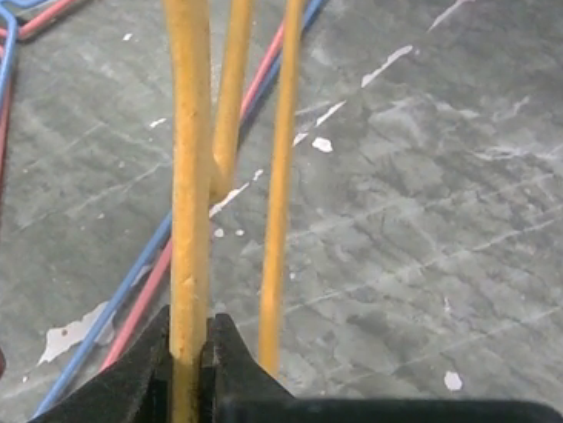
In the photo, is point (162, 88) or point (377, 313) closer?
point (377, 313)

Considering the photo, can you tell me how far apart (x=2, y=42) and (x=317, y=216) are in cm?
17.1

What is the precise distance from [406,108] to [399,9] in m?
0.050

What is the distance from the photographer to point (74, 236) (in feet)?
0.836

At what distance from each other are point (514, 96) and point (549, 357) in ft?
0.375

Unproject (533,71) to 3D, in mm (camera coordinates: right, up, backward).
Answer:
(111, 62, -286)

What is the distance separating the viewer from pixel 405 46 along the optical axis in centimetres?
28.7

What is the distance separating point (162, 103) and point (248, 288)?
9.3 cm

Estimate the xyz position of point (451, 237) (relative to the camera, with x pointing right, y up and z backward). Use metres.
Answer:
(0.070, -0.011, -0.261)

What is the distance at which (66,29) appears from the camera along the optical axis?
28.4cm

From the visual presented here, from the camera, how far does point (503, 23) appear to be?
29.2cm

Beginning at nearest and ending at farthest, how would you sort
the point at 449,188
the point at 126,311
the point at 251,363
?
the point at 251,363
the point at 126,311
the point at 449,188

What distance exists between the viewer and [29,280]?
0.248m

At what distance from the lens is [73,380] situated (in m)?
0.236

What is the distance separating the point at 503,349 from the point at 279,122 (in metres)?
0.133

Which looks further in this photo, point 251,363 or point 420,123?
point 420,123

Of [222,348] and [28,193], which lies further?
[28,193]

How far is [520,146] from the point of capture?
0.901ft

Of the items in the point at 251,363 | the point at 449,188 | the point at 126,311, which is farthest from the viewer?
the point at 449,188

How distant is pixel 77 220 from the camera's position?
25.7 cm

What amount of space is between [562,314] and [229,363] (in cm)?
19.3

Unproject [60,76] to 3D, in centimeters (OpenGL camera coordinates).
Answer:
(-10.3, 6.3, -27.7)

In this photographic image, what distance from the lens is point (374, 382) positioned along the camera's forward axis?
242mm
